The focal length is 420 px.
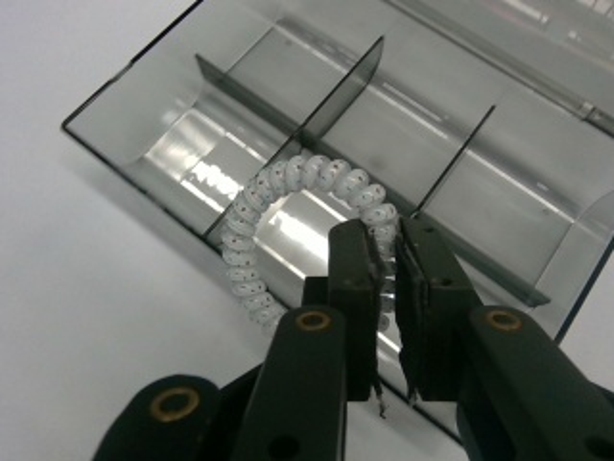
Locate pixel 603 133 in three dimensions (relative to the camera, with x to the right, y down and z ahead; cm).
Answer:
(11.1, -3.6, 14.6)

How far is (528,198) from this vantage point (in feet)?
0.601

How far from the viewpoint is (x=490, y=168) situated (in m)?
0.188

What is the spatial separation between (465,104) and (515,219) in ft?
0.192

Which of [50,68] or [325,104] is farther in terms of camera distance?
[50,68]

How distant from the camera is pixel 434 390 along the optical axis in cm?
7.6

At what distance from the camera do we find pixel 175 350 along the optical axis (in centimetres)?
17.6

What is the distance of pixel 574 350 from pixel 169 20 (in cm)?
25.3

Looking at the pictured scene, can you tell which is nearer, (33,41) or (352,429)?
(352,429)

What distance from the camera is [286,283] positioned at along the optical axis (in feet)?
0.590

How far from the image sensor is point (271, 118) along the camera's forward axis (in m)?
0.187

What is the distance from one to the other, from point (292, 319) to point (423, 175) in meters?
0.135

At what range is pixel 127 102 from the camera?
6.82 inches

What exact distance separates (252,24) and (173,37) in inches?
2.01

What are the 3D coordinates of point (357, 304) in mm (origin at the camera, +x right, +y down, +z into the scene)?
(10, 14, 77)

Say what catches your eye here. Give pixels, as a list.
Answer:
- spiral hair tie (265, 202)
- clear organizer box (601, 206)

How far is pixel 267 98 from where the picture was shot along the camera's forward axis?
20.6cm

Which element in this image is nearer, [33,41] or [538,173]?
[538,173]
